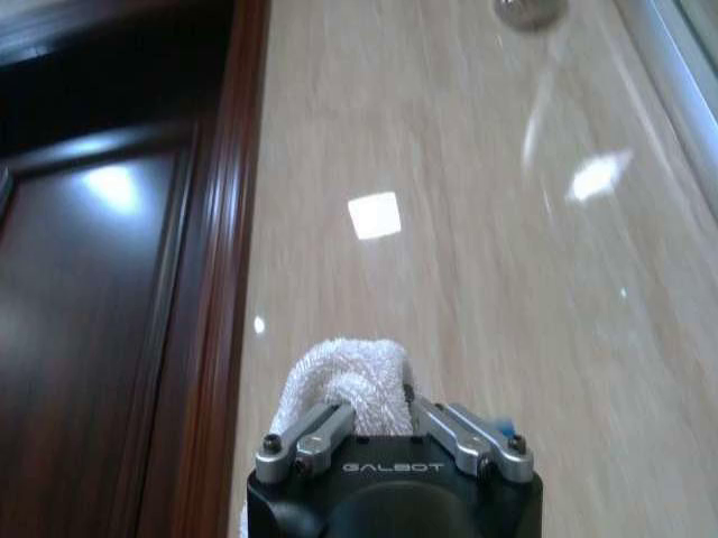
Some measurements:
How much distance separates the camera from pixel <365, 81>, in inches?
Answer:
20.1 inches.
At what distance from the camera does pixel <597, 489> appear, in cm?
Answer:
28.3 centimetres.
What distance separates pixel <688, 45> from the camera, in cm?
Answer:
39.4 centimetres.
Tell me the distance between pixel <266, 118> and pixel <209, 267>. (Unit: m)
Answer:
0.198 metres.
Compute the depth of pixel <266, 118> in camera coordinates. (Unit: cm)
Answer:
53.0 centimetres.
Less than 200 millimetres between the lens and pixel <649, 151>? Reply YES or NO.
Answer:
NO.
